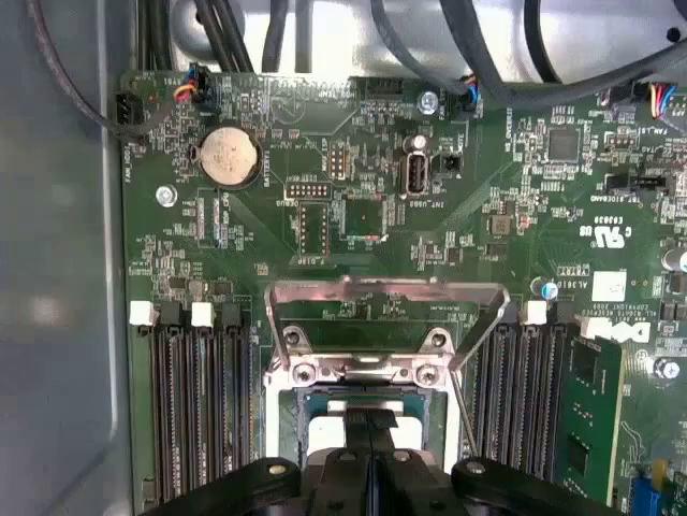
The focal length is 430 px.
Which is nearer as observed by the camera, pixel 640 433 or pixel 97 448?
pixel 97 448

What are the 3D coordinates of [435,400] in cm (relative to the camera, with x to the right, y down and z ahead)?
(3.7, 5.4, 16.8)

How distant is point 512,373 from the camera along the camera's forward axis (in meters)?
0.165

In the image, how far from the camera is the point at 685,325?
0.168m

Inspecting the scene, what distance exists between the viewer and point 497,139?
0.159 m

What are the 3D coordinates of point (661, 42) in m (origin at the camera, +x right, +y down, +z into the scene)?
(0.125, -0.087, 0.164)

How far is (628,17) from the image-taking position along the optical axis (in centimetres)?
16.6

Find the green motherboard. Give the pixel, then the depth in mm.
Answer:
(483,161), 159 mm

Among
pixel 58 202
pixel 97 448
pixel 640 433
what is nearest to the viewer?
pixel 58 202

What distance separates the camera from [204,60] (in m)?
0.159

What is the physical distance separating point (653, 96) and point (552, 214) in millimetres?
51

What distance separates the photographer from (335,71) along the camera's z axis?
15.8cm

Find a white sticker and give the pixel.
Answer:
(609, 286)

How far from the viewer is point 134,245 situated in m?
0.159

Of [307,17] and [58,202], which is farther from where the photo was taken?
[307,17]

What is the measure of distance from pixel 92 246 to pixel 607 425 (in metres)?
0.182

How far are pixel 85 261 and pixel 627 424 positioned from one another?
21.4 centimetres

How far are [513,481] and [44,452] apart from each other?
0.127 metres

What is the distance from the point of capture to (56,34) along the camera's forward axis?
0.403ft

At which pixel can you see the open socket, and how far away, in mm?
(365,372), 152 mm
